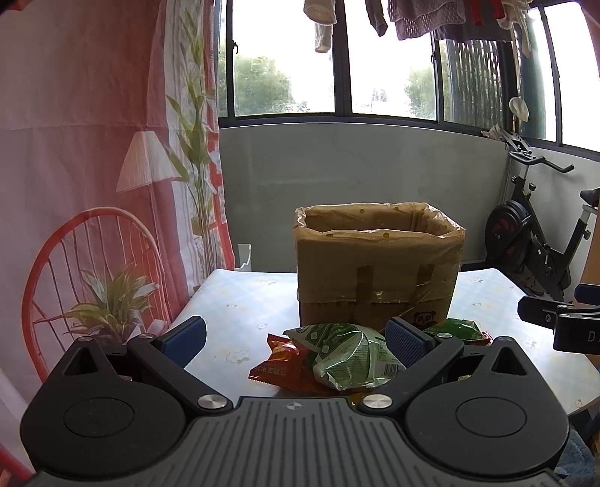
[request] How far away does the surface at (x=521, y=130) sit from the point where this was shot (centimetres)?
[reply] Its depth is about 142.1 centimetres.
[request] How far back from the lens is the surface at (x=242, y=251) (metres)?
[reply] Roughly 1.382 metres.
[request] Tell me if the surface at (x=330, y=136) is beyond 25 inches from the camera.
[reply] Yep.
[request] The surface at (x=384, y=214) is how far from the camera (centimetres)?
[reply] About 60.6 centimetres from the camera.
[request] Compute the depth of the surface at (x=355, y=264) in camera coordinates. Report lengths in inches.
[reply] Around 17.6 inches.
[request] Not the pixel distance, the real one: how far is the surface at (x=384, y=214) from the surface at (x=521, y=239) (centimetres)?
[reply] 124.6 centimetres or so.
